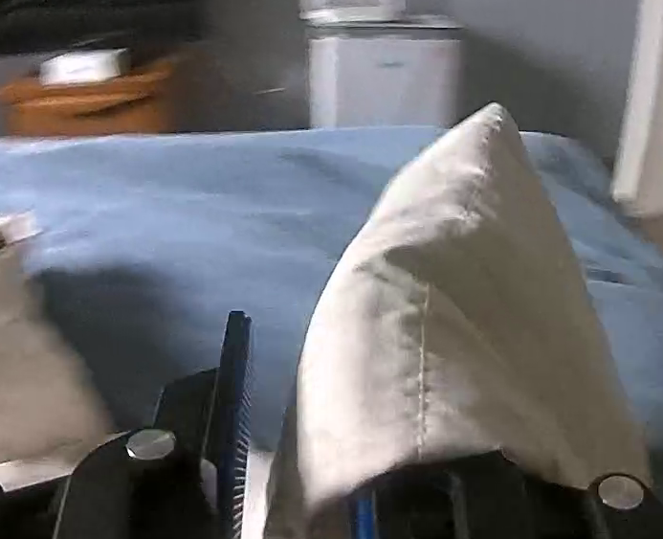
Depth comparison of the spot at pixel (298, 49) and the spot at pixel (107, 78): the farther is the spot at pixel (298, 49).
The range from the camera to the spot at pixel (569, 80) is 1.72 metres.
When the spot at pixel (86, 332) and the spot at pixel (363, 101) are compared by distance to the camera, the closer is the spot at pixel (86, 332).
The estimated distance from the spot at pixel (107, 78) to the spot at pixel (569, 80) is 1.40 metres.
